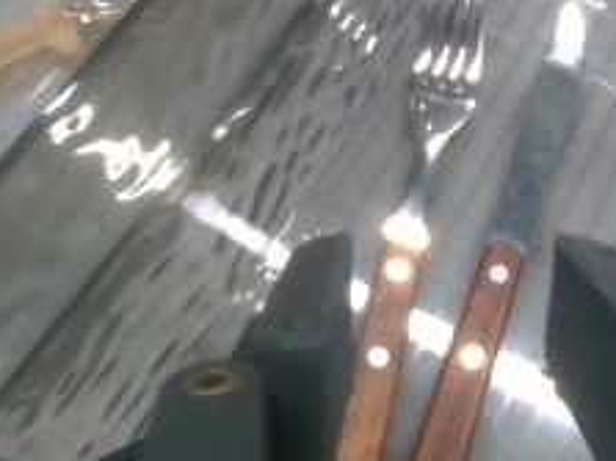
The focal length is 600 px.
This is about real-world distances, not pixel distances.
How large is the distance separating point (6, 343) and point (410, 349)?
0.360 feet

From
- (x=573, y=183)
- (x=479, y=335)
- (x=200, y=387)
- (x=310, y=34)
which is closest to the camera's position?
(x=200, y=387)

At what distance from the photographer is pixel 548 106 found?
0.21 meters

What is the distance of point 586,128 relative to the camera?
206mm

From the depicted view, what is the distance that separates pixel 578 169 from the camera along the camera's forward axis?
20.0cm

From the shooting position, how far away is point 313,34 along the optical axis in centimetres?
15.4

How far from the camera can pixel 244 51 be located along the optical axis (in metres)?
0.20

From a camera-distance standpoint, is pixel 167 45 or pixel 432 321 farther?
pixel 432 321

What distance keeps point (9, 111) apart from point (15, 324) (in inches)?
3.90

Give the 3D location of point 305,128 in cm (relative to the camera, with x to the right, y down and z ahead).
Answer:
(0.0, -3.0, 17.8)

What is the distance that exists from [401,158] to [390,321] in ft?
0.19

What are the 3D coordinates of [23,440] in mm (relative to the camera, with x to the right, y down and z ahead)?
(-56, 42, 127)

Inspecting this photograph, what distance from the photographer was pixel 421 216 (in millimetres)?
200

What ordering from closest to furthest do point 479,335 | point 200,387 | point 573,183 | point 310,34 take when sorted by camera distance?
point 200,387 → point 310,34 → point 479,335 → point 573,183

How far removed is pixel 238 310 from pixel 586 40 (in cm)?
16.3

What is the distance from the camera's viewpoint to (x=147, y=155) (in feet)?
0.58

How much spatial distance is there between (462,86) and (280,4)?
0.232 feet

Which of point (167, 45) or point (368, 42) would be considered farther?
point (368, 42)

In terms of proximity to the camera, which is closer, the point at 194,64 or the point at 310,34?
the point at 310,34

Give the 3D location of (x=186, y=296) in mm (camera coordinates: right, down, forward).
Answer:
(-31, 18, 165)

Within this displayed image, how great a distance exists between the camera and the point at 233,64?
194 mm

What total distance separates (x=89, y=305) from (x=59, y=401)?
0.02 m

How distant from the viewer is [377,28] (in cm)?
19.0
